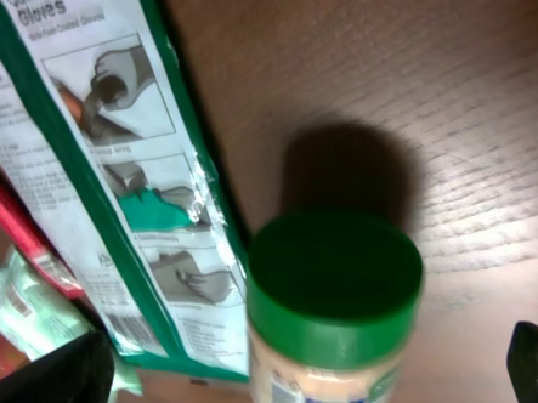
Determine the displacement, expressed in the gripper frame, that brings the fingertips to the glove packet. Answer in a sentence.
That's 94 mm left, 21 mm up and 102 mm forward.

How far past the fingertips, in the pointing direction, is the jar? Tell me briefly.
Roughly 23 mm.

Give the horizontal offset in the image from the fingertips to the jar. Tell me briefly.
Best guess: 9 mm right.

